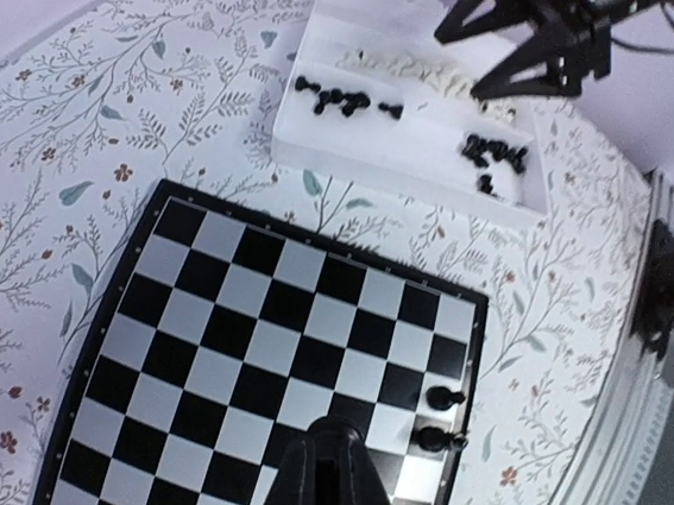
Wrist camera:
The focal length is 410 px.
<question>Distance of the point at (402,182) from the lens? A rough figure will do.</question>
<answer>About 13in</answer>
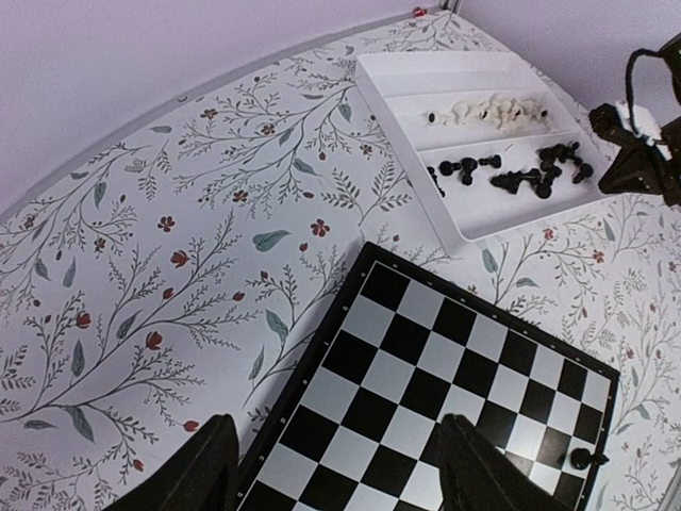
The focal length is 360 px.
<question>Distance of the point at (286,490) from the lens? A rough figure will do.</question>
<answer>About 8in</answer>
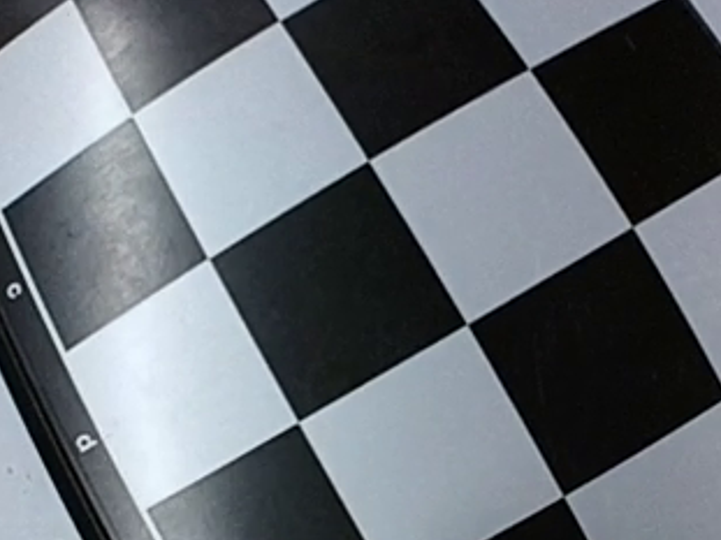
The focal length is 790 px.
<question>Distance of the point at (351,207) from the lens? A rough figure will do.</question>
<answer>About 5in</answer>
